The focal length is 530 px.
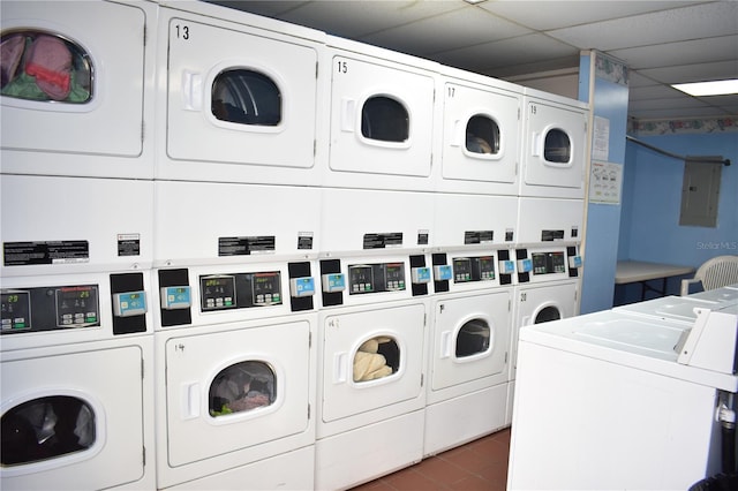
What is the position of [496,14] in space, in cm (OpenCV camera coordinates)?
(75, -136, 312)

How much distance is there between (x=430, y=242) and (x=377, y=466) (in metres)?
1.25

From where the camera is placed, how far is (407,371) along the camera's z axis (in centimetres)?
293

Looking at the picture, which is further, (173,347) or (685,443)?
(173,347)

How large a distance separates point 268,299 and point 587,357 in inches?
51.3

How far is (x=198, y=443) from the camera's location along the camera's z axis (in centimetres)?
218

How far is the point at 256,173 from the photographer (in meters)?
2.25

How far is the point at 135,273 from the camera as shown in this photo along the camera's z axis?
1979 mm

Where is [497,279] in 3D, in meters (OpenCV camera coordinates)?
(0.82, 0.22, 3.40)

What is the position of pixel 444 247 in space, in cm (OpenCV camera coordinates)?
(43, 1, 305)

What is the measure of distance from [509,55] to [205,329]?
3.13m

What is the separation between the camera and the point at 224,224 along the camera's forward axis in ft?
7.14

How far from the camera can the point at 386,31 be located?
11.7ft

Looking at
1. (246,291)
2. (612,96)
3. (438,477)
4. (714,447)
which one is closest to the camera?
(714,447)

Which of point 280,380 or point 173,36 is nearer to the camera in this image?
point 173,36

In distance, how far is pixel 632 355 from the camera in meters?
1.71

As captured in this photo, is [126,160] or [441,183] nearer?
[126,160]

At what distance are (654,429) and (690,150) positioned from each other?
19.9 feet

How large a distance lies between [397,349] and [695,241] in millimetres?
5274

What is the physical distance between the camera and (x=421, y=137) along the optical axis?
286 centimetres

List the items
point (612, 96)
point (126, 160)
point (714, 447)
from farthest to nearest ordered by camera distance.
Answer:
1. point (612, 96)
2. point (126, 160)
3. point (714, 447)

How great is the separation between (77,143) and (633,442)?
82.0 inches

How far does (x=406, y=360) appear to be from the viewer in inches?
115
